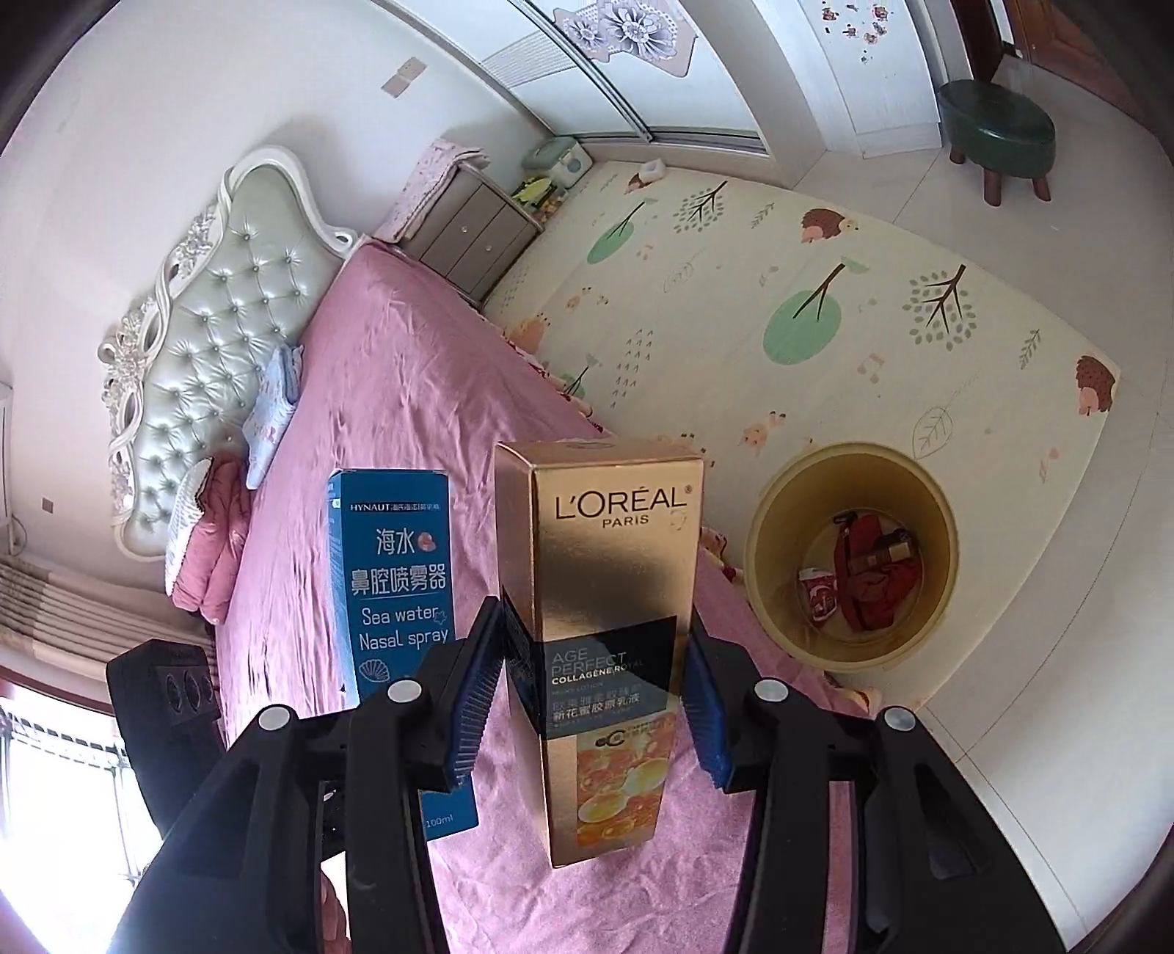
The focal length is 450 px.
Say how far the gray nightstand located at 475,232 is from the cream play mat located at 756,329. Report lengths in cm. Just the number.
116.0

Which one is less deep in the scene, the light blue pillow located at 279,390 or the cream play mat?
cream play mat

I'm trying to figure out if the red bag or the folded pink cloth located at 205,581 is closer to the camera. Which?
red bag

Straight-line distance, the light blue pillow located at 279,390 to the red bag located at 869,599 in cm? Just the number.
186.0

